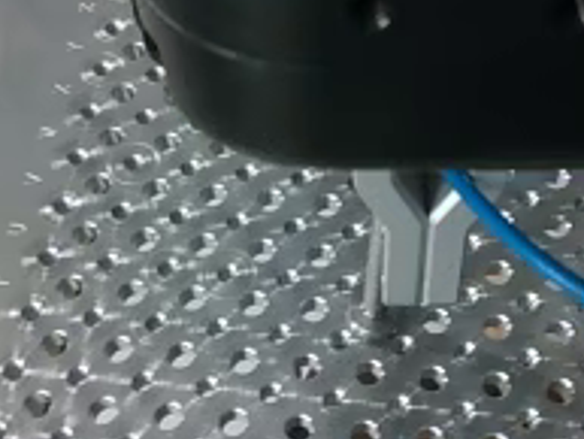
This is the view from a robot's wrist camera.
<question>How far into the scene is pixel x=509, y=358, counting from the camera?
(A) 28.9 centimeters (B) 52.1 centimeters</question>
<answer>(A)</answer>
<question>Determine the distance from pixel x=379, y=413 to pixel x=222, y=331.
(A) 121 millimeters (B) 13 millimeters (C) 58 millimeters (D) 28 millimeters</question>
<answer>(C)</answer>
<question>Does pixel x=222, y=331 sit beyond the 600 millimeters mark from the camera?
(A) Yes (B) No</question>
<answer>(B)</answer>
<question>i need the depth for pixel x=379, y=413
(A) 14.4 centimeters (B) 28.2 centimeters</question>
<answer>(B)</answer>
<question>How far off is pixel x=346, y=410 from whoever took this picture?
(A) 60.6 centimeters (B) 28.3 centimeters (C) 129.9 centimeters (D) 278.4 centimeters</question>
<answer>(B)</answer>
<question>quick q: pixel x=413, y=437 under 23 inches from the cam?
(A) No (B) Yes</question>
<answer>(B)</answer>
